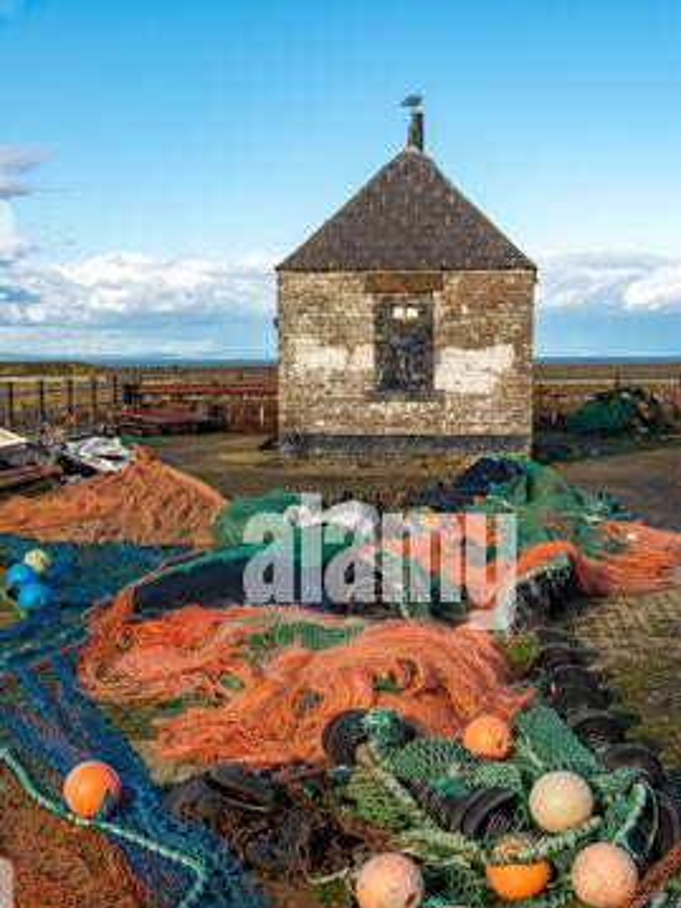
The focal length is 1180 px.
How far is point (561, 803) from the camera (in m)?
5.352
